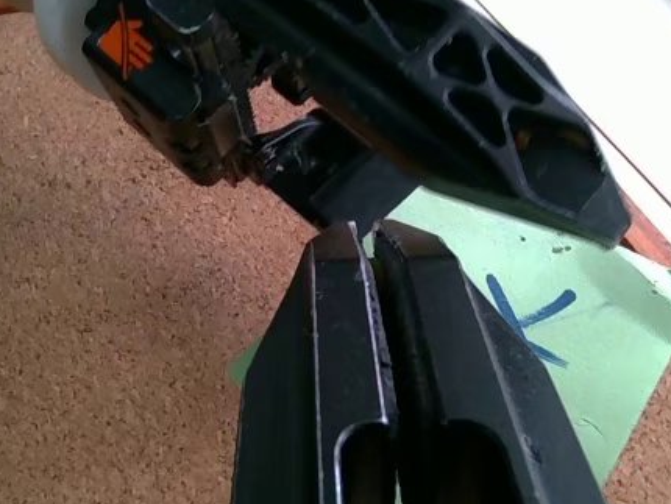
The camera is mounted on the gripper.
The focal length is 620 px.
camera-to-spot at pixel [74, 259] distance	192 millimeters.
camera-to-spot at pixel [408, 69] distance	93 millimeters.
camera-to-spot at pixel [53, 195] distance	203 millimeters.
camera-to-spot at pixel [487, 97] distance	95 millimeters.
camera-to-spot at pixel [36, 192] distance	202 millimeters.
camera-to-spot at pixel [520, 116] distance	98 millimeters.
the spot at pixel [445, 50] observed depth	100 millimeters.
